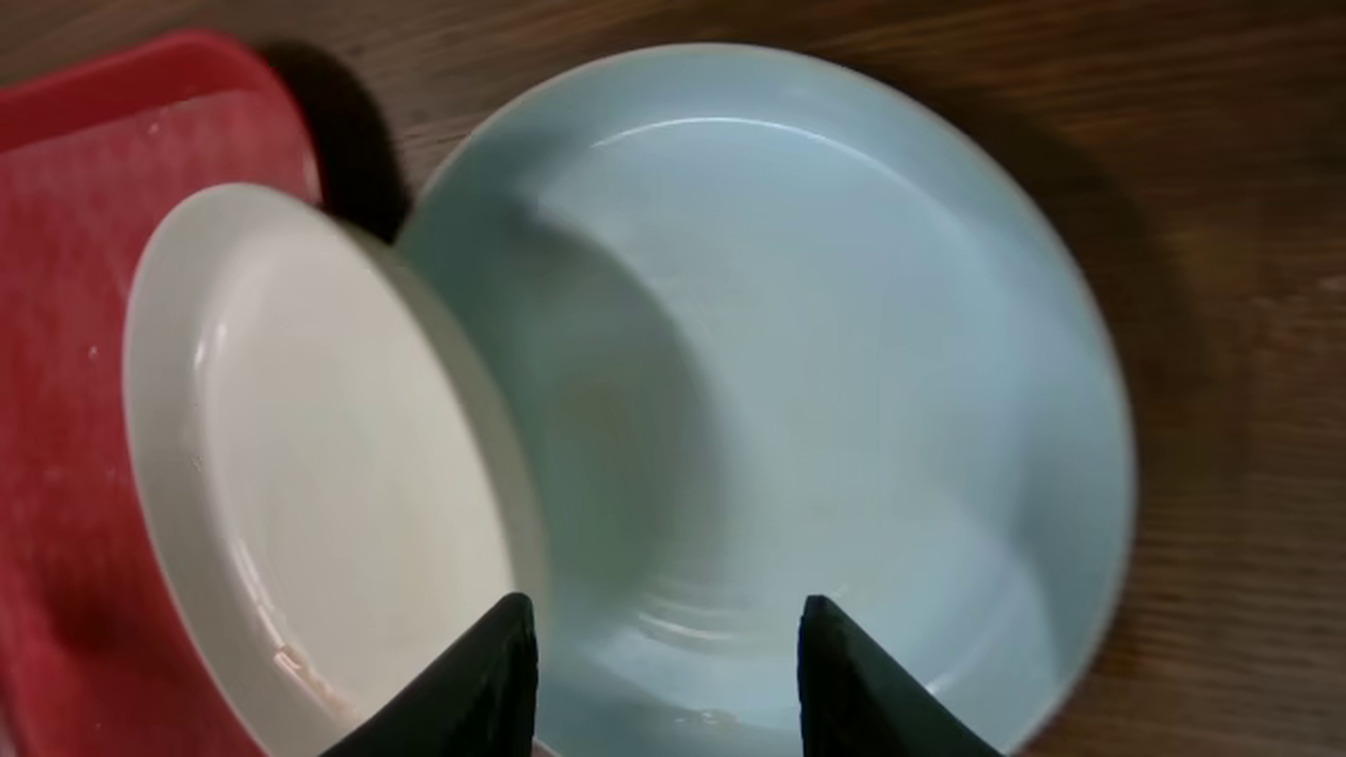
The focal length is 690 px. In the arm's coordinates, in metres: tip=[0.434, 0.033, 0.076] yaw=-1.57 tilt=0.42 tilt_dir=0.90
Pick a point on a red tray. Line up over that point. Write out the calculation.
Red tray: at (160, 123)
Spot straight below the gripper: (775, 464)
Gap right in the image ≈ -0.215 m
Gap up in the image ≈ 0.095 m
Image right, in the arm's axes = (cos(yaw), sin(yaw)) = (cos(-1.57), sin(-1.57)) = (0.001, -1.000)
Image up, in the arm's axes = (-sin(yaw), cos(yaw)) = (1.000, 0.001)
Move = gap right · image right + gap up · image up = -0.215 · (0.001, -1.000) + 0.095 · (1.000, 0.001) = (0.095, 0.215) m
New position = tip + move = (0.434, 0.033) + (0.095, 0.215) = (0.529, 0.248) m
Distance to move = √(0.095² + 0.215²) = 0.235 m
Lined up before moving (within 0.02 m)? 0.235 ≥ 0.02, so no
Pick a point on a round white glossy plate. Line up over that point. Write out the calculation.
Round white glossy plate: at (760, 284)
Spot straight below the gripper: (775, 464)
Gap right in the image ≈ -0.005 m
Gap up in the image ≈ 0.045 m
Image right, in the arm's axes = (cos(yaw), sin(yaw)) = (cos(-1.57), sin(-1.57)) = (0.001, -1.000)
Image up, in the arm's axes = (-sin(yaw), cos(yaw)) = (1.000, 0.001)
Move = gap right · image right + gap up · image up = -0.005 · (0.001, -1.000) + 0.045 · (1.000, 0.001) = (0.045, 0.005) m
New position = tip + move = (0.434, 0.033) + (0.045, 0.005) = (0.479, 0.038) m
Distance to move = √(0.045² + 0.005²) = 0.045 m
Lined up before moving (within 0.02 m)? 0.045 ≥ 0.02, so no
